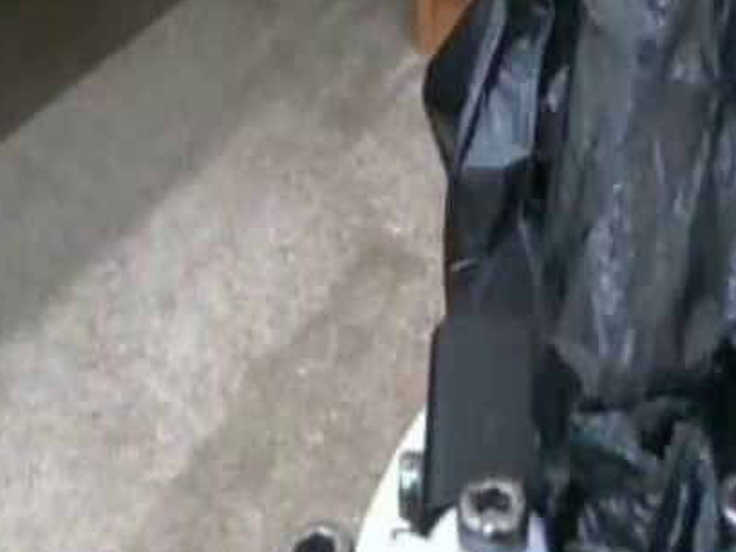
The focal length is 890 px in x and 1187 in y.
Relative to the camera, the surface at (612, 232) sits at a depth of 10.9 centimetres.
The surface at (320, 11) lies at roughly 86.4 centimetres from the camera.
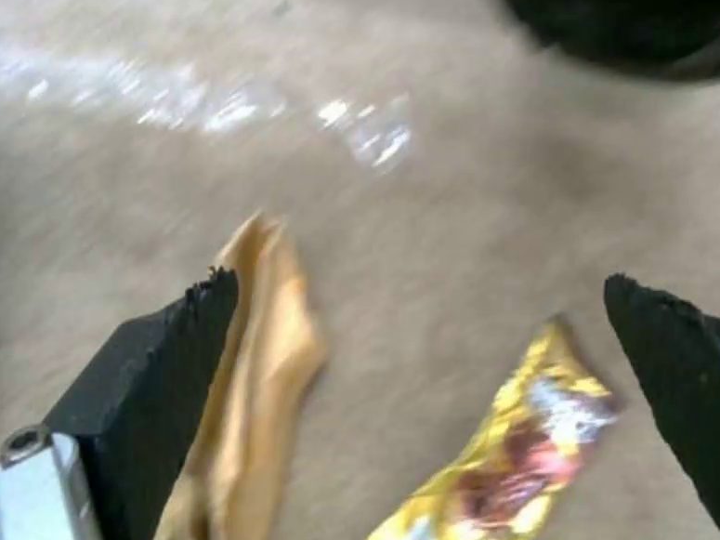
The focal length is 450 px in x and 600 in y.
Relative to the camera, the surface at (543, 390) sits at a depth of 39.6 centimetres.
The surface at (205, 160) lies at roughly 47.0 centimetres from the camera.
